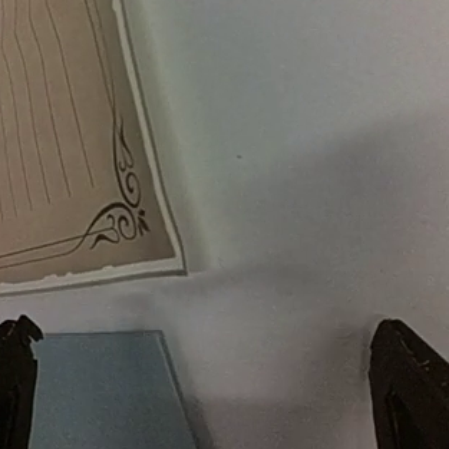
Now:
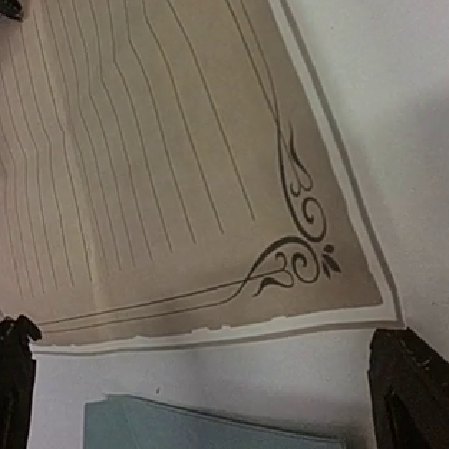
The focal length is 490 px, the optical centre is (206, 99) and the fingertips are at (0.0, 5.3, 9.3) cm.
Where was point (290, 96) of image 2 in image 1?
[123, 94]
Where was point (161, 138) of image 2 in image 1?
[31, 117]
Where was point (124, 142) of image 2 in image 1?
[2, 117]
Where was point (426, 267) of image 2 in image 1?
[208, 229]
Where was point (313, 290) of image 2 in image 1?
[131, 245]
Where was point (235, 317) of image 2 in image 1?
[76, 266]
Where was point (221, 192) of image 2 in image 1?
[71, 164]
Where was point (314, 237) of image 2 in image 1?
[133, 203]
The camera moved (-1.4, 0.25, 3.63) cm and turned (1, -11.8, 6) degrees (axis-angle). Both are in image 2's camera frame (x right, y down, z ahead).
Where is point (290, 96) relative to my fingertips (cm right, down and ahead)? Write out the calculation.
Match in image 1: (123, 94)
Lens distortion: small
Without the rotation = (123, 94) rotated by (-1, 11.8, -6) degrees = (225, 106)
Parallax in x = 225 - 290 = -65 px
Pixels from centre = 225 - 206 = 19 px
Depth = (focal length * move right - pixels from centre * move ahead) / parallax = (490 * (-1.4) - 19 * 3.63) / (-65) = (-686 - 68.97) / (-65) = -754.97 / (-65) = 11.6 cm
Right of the camera = (x - centre x) * depth / focal length = (290 - 206) * 11.6 / 490 = 2.0 cm
Down from the camera = (y - centre y) * depth / focal length = (96 - 99) * 11.6 / 490 = -0.1 cm
From the fingertips = (right, down, depth) - fingertips = (2.0, -0.1, 11.6) - (0.0, 5.3, 9.3) = (2.0, -5.4, 2.3) cm
Between the fingers? no
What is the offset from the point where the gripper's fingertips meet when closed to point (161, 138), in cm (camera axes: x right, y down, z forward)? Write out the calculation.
Match in image 1: (31, 117)
Lens distortion: too large to triangulate
Depth ~ 15.2 cm
Right of the camera = (x - centre x) * depth / focal length = (161 - 206) * 15.2 / 490 = -1.4 cm
Down from the camera = (y - centre y) * depth / focal length = (138 - 99) * 15.2 / 490 = 1.2 cm
From the fingertips = (right, down, depth) - fingertips = (-1.4, 1.2, 15.2) - (0.0, 5.3, 9.3) = (-1.4, -4.1, 5.9) cm
Between the fingers? no
